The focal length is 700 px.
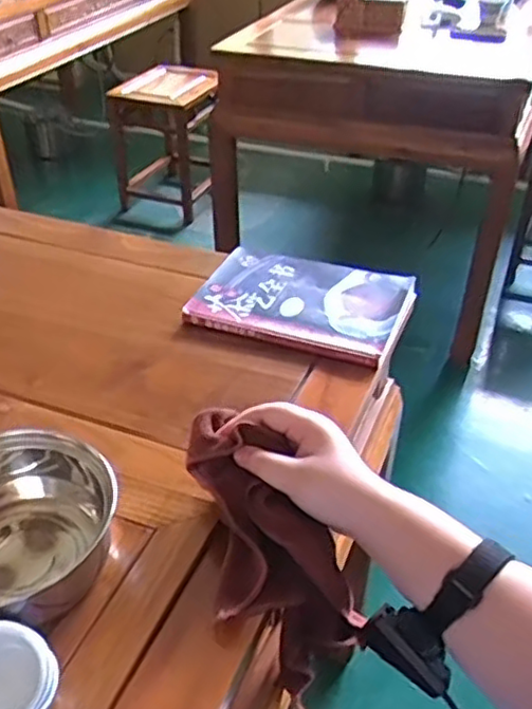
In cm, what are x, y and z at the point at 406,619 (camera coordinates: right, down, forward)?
(10.5, 19.9, 52.5)

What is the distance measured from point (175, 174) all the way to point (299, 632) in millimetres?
2456

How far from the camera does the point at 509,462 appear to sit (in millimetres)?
1728

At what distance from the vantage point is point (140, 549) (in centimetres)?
57.1

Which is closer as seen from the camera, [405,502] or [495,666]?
[495,666]

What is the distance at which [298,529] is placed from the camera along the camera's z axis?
547mm

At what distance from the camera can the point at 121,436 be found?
680 mm

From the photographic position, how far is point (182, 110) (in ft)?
8.25

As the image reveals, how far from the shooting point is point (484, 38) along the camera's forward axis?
1939mm

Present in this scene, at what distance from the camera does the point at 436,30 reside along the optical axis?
1857mm

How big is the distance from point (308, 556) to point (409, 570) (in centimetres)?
7.7

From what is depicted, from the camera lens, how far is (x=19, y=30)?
7.497 ft

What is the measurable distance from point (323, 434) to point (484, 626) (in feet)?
0.61

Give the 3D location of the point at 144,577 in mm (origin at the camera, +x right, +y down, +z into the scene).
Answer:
(-95, 174, 542)

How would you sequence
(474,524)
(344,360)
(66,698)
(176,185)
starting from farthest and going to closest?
(176,185) → (474,524) → (344,360) → (66,698)

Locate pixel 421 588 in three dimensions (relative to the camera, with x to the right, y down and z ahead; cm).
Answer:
(11.5, 17.3, 52.0)

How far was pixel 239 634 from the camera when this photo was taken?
513 millimetres

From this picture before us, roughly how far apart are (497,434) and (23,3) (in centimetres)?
199.9

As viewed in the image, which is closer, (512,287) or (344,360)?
(344,360)

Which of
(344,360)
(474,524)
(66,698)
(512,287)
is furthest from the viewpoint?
(512,287)

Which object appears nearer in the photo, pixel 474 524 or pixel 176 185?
pixel 474 524

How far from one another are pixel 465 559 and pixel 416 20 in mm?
1777

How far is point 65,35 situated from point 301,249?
1.13 meters
